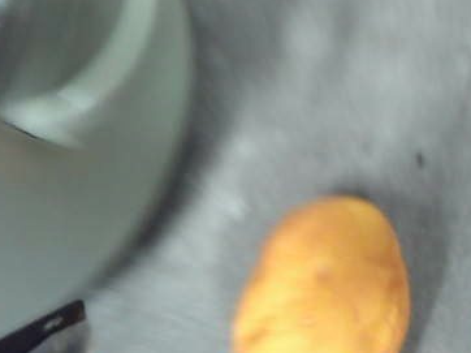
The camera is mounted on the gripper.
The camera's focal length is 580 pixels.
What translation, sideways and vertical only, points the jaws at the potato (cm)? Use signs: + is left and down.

-1.2, 3.6

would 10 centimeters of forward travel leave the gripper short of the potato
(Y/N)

N

